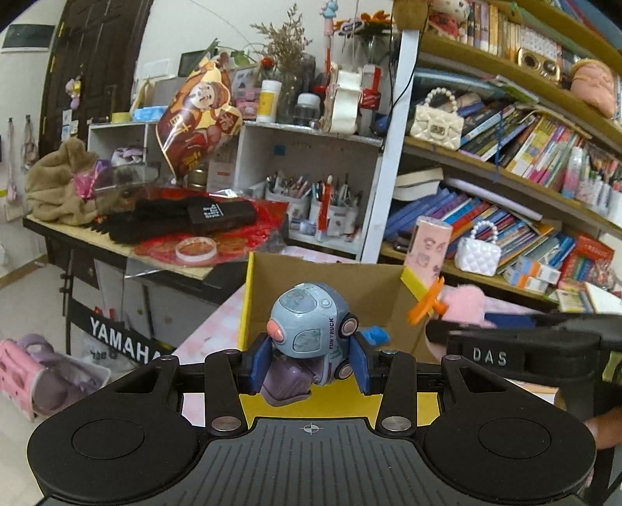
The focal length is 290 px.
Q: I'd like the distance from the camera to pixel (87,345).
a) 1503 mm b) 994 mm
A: b)
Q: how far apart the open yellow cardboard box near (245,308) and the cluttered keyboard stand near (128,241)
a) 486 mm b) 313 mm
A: a)
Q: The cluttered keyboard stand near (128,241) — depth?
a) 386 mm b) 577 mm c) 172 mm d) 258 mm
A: b)
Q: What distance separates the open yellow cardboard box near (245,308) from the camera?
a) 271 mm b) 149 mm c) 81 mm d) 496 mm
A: a)
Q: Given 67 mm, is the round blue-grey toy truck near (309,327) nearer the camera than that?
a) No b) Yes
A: a)
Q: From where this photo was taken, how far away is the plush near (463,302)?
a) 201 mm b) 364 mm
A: a)
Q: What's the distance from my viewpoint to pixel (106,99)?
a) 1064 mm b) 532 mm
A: a)
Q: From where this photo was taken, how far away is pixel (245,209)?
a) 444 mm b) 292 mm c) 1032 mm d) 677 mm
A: d)
